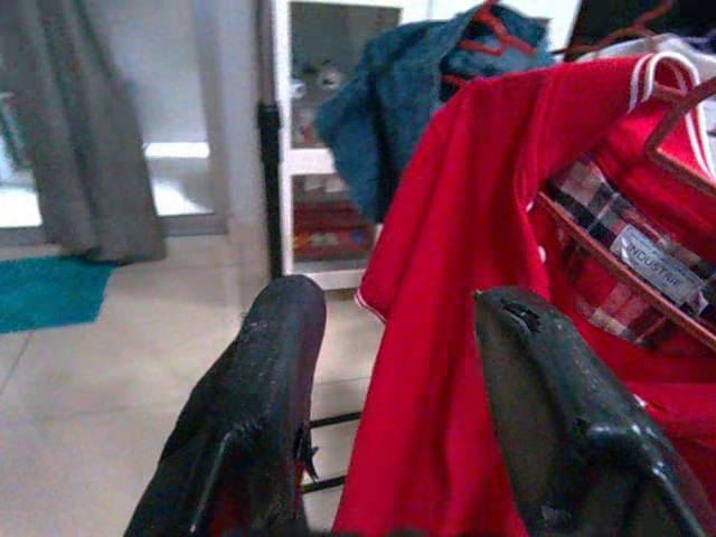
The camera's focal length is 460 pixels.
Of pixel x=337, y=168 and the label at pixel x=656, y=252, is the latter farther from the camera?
No.
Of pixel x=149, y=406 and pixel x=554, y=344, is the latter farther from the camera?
No.
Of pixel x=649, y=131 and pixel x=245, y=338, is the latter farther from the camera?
No.
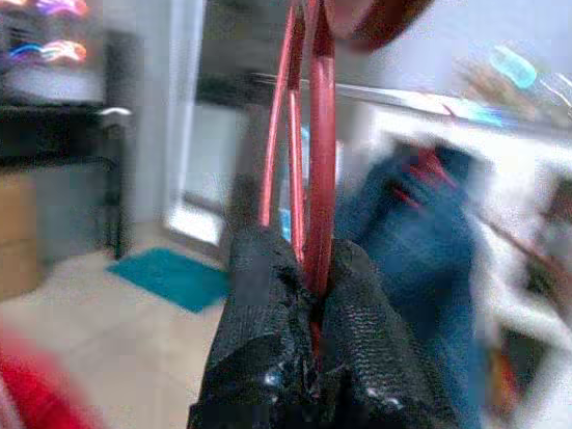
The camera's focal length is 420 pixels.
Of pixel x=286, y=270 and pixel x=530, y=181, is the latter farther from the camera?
Yes.
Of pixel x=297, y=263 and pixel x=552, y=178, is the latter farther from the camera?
Yes.
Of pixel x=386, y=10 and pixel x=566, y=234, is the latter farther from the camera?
Yes.
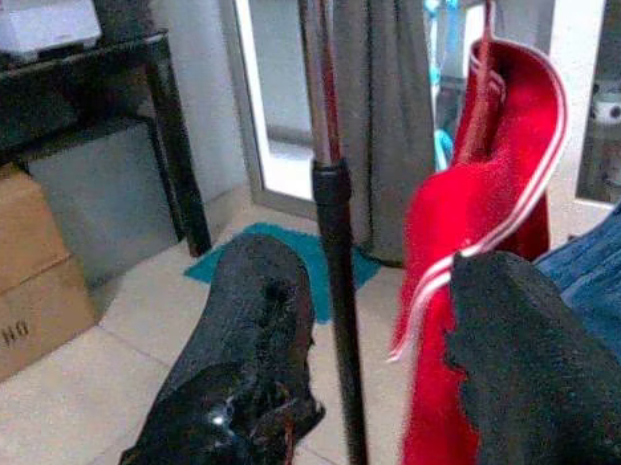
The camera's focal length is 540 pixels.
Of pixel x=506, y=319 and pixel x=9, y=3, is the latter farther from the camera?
Yes.
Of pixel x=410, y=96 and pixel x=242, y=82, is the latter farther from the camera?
Yes.
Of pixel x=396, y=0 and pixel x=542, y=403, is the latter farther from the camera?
No.
